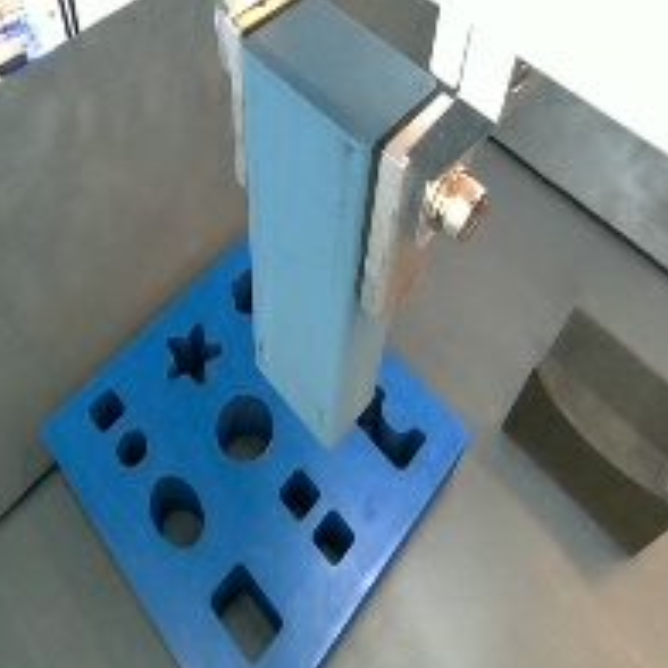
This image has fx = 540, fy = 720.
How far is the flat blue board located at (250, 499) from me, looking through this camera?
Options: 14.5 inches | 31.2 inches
14.5 inches
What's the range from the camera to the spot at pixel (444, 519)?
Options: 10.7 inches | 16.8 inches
16.8 inches
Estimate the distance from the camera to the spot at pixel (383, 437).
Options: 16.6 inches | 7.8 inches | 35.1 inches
16.6 inches
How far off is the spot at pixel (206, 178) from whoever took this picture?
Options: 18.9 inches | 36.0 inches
18.9 inches
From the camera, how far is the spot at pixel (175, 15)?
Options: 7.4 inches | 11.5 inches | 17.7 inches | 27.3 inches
17.7 inches
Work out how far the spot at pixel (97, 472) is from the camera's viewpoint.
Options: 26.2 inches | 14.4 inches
14.4 inches
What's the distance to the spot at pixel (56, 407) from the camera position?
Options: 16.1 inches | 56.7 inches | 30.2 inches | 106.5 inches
16.1 inches
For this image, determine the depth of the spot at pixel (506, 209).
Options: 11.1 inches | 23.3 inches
23.3 inches
